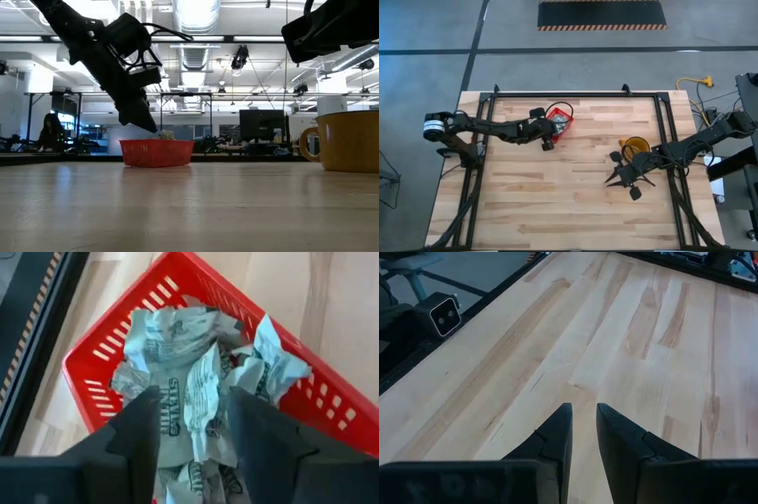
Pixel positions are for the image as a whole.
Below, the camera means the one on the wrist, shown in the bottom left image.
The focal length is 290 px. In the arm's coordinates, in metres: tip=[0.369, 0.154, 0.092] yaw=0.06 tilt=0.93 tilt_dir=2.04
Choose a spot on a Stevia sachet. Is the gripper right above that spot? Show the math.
Stevia sachet: pixel (202, 406)
Going straight down, the gripper lands at: (215, 411)
Offset right in the image: about -0.006 m
Offset up in the image: about 0.002 m
Image right, in the arm's axes = (cos(yaw), sin(yaw)) = (cos(0.06), sin(0.06)) = (0.998, 0.060)
Image up, in the arm's axes = (-sin(yaw), cos(yaw)) = (-0.060, 0.998)
Move = offset right * image right + offset up * image up = -0.006 * (0.998, 0.060) + 0.002 * (-0.060, 0.998) = (-0.006, 0.002) m
New position = tip + move = (0.369, 0.154) + (-0.006, 0.002) = (0.363, 0.156) m
Distance to move = sqrt((-0.006)^2 + 0.002^2) = 0.006 m
Lined up (within 0.02 m)? 0.006 < 0.02, so yes
